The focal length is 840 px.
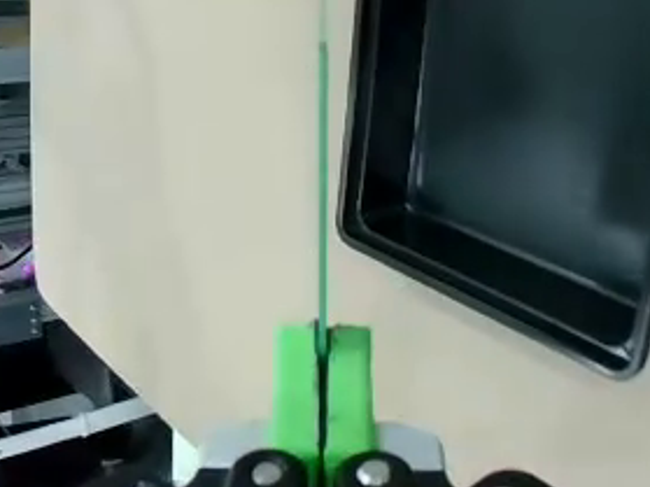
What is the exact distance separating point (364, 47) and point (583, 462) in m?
0.175

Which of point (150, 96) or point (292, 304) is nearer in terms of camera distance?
point (292, 304)

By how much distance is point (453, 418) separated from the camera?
343 millimetres

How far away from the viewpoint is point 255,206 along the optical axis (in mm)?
422

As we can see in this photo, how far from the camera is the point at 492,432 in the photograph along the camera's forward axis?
32.6cm

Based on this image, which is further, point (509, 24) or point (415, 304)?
point (415, 304)

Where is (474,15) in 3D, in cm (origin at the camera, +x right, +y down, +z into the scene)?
(5.5, -8.3, 29.5)

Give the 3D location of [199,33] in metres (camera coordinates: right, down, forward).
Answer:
(-0.068, -0.112, 0.433)

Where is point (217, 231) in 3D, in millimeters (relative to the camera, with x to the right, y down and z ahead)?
(-59, -6, 454)

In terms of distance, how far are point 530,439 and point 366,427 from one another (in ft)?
0.680

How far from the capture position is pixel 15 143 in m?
2.090

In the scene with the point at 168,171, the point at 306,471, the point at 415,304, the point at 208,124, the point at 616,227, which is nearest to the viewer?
the point at 306,471

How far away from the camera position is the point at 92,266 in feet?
1.946

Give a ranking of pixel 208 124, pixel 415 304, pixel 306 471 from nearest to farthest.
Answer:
pixel 306 471, pixel 415 304, pixel 208 124

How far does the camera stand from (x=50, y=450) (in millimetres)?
2265

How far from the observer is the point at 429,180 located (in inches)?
12.88

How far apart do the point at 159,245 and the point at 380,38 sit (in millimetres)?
253

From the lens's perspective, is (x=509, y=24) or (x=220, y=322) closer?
(x=509, y=24)

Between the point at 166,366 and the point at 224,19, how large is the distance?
234mm

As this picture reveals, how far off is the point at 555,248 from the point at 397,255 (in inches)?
2.35

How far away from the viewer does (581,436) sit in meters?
0.293

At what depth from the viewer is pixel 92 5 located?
1.726 feet

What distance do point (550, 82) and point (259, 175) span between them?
17.9 centimetres
